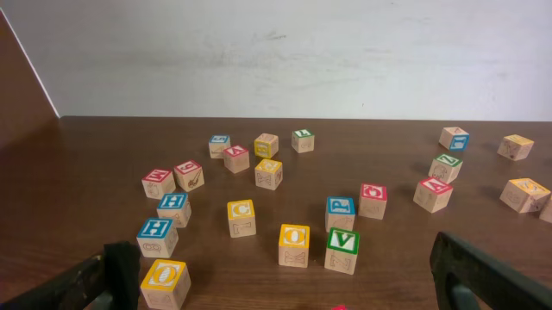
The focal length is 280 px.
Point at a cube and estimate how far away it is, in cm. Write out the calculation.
Pixel: (343, 239)
Opposite edges: (338, 271), (346, 230)
Apparent span = √((346 - 338)² + (271 - 230)²) = 42 px
Real span ≈ 4.1 cm
Distance from the camera = focal length · real span / apparent span = 280 · 4.1 / 42 = 27.3 cm
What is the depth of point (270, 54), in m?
0.56
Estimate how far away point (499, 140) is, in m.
0.53
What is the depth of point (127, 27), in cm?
55.1
